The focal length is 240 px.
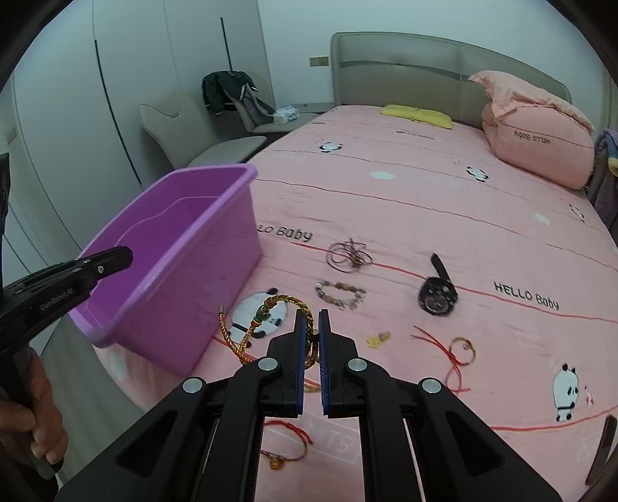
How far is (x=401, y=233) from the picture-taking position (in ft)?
1.594

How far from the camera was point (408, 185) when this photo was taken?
63.0 cm

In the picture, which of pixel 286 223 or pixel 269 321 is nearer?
pixel 269 321

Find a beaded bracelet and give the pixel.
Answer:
(339, 294)

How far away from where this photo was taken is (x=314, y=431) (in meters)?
0.245

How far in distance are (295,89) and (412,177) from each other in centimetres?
172.4

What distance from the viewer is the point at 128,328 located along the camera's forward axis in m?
0.182

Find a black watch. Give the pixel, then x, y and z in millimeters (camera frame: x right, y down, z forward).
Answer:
(436, 294), at (196, 48, 331)

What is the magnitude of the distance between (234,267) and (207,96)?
1419mm

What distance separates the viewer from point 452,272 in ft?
1.307

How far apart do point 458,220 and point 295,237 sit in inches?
15.87

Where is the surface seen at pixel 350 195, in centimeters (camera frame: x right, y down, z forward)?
(10.7, -18.1, 60.8)

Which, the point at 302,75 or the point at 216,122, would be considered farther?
the point at 302,75

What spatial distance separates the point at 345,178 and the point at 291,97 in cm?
170.5

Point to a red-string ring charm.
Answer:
[460, 349]

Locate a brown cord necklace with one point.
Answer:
(349, 254)

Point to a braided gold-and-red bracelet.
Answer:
(260,314)

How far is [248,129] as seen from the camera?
1374mm

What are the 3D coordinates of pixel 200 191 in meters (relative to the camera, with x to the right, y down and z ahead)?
(-0.229, -0.150, 0.442)

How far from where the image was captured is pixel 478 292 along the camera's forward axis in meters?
0.357

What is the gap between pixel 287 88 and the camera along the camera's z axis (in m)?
1.725

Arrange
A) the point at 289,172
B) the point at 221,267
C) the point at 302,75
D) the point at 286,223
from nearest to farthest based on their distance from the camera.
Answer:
the point at 221,267 < the point at 286,223 < the point at 289,172 < the point at 302,75

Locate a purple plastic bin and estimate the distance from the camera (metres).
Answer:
(165, 286), 0.231 metres
